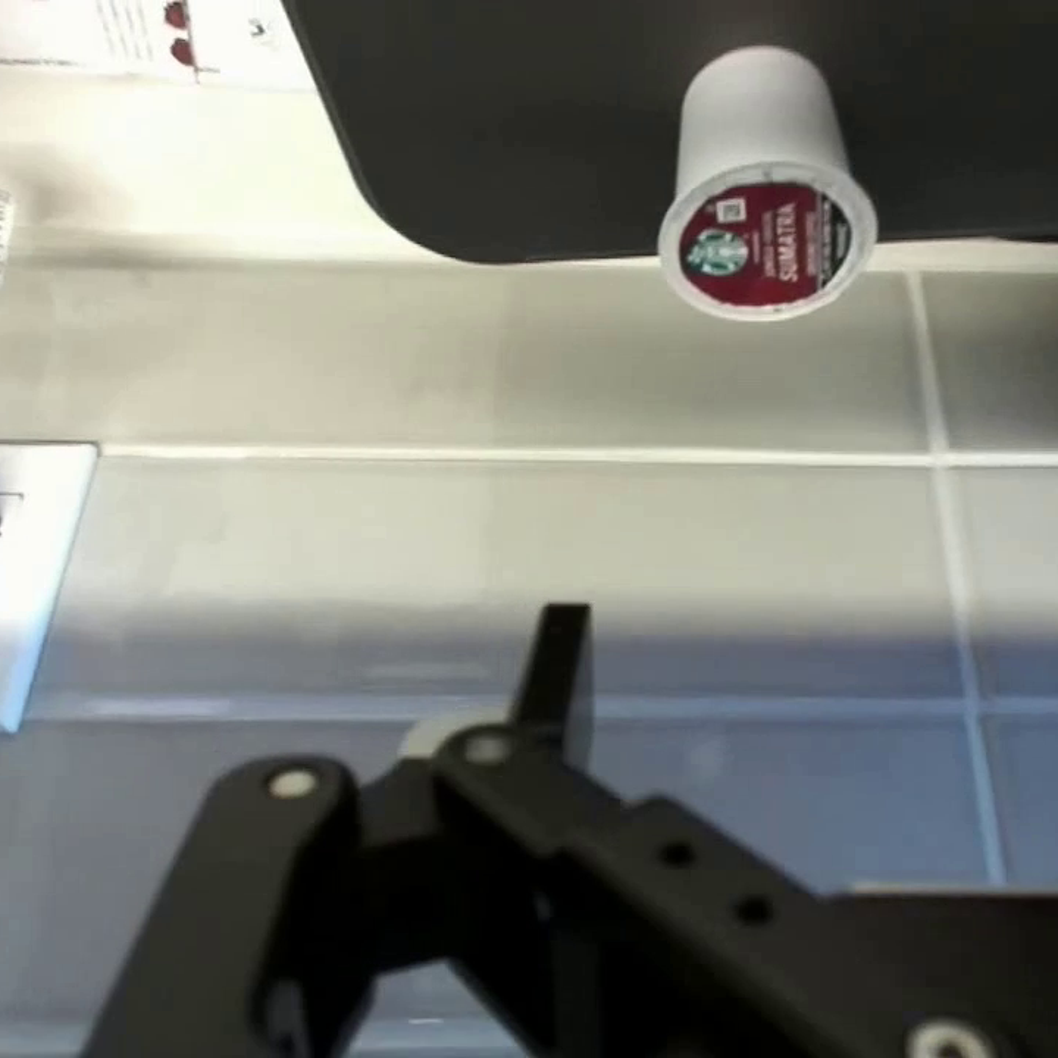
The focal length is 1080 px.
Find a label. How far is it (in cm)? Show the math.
Pixel: (767, 232)
Opposite edges: (681, 244), (850, 244)
Apparent span = 850 − 681 = 169 px
Actual span ≈ 3.9 cm
Distance = focal length × actual span ÷ apparent span = 1080 × 3.9 ÷ 169 = 24.9 cm
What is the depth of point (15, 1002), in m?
0.322
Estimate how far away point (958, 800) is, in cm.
36.7
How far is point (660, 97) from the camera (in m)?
0.262
